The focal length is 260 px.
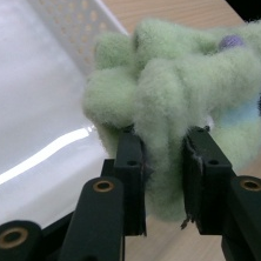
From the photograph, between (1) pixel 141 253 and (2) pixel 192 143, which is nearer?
(2) pixel 192 143

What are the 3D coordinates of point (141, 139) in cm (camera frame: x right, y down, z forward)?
(0.4, 0.3, 9.3)

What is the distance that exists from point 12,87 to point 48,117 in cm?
4.5

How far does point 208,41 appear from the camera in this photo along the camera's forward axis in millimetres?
127

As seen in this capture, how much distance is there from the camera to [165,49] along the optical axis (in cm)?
9.9

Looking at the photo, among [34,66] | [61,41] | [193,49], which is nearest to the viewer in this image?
[193,49]

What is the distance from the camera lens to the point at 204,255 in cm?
25.0

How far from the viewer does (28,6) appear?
0.306 m

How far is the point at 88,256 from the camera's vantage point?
0.048 meters

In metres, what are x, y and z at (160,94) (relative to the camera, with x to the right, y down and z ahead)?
(0.010, -0.012, 0.084)

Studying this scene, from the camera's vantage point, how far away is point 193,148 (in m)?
0.085

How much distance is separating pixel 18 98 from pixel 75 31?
92 millimetres

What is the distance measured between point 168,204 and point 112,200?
0.045 m

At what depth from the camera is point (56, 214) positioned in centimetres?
21.3

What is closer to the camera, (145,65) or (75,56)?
(145,65)

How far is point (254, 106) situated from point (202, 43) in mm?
41

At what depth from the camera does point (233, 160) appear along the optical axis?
4.49 inches

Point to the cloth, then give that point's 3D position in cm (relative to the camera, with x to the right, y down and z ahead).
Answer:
[174,98], at (1.5, -1.1, 8.5)
